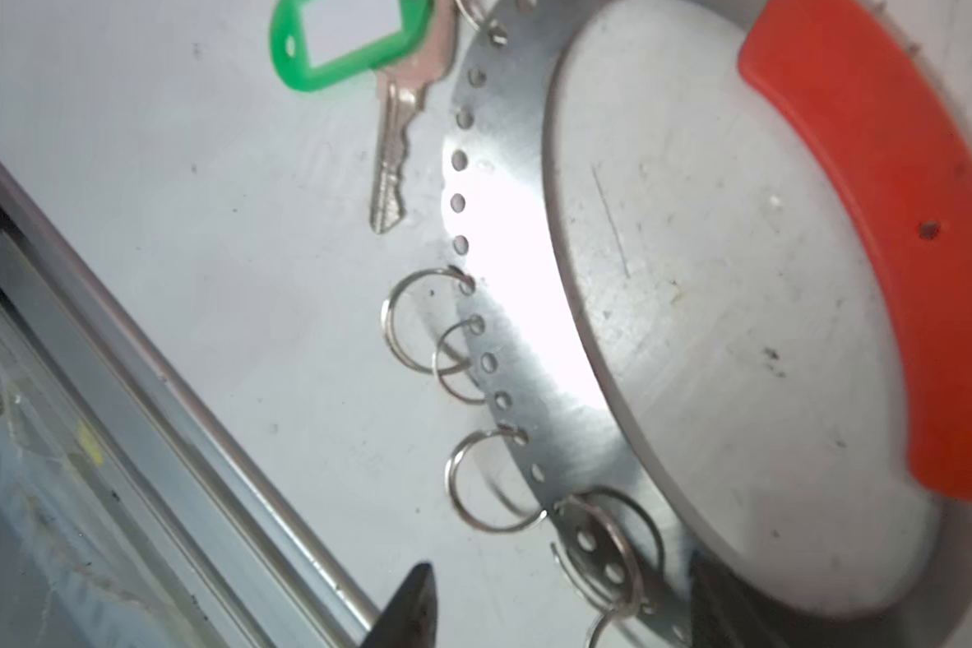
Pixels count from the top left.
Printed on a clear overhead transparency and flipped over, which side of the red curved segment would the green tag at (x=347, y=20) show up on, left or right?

right

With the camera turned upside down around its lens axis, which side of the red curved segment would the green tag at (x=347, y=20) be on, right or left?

right

